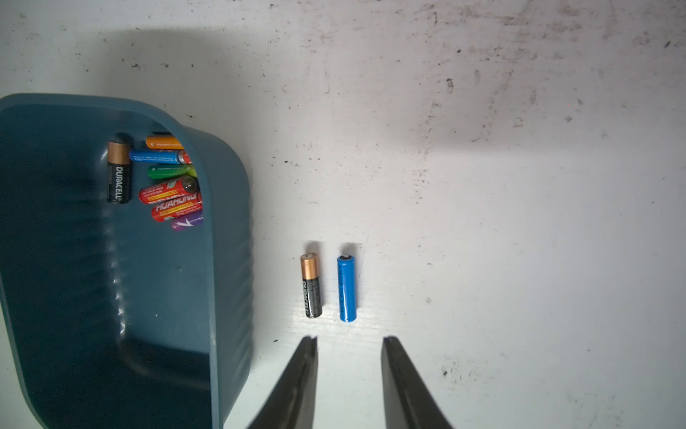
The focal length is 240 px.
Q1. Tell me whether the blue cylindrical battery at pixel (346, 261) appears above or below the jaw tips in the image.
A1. The blue cylindrical battery at pixel (346, 261) appears above the jaw tips in the image.

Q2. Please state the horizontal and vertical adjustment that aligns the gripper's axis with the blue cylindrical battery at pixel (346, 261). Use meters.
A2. The gripper should go 0.002 m to the right and 0.024 m down.

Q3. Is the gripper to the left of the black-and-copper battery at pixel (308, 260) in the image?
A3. no

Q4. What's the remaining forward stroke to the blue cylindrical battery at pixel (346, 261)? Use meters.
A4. 0.086 m ahead.

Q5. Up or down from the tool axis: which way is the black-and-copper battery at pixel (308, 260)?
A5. In gripper coordinates, pointing straight at the black-and-copper battery at pixel (308, 260) requires the gripper to move down.

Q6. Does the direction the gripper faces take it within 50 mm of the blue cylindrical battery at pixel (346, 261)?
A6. yes

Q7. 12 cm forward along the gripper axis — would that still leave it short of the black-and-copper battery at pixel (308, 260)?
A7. no

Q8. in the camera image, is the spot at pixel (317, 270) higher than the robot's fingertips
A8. Yes.

